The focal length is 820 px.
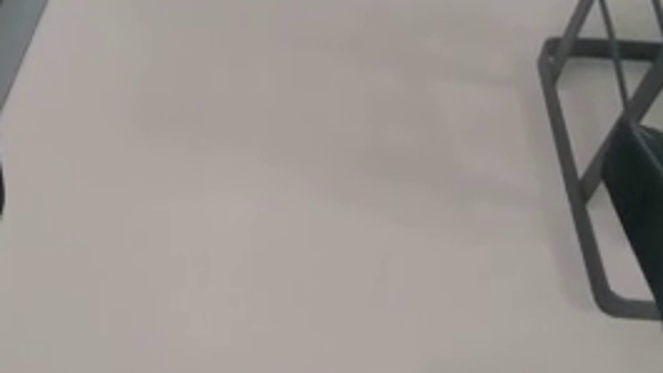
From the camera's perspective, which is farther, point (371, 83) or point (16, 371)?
point (371, 83)

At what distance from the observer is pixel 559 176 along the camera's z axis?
38.5 centimetres

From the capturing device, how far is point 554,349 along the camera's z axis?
326 mm

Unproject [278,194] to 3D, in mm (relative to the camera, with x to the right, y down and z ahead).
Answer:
(-24, 4, 360)

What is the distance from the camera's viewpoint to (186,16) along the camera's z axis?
0.433 m

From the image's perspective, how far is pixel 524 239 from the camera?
359 mm

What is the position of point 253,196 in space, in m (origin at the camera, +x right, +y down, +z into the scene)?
(-0.035, 0.005, 0.358)

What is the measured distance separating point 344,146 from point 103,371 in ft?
0.500

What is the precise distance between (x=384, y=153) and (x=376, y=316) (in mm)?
87

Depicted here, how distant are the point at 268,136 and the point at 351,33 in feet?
0.292

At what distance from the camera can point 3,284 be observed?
1.035ft

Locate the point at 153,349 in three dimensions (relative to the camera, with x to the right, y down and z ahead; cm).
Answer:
(-6.8, 6.2, 30.6)

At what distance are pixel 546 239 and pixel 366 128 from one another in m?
0.096

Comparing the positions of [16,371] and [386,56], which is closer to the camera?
[16,371]

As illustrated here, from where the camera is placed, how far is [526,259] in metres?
0.353

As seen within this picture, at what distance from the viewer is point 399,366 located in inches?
12.32

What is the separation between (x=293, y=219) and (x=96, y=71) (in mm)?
132

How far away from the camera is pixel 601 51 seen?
0.439m

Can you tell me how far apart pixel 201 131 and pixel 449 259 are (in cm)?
12.7

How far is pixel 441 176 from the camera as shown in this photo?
1.240 ft
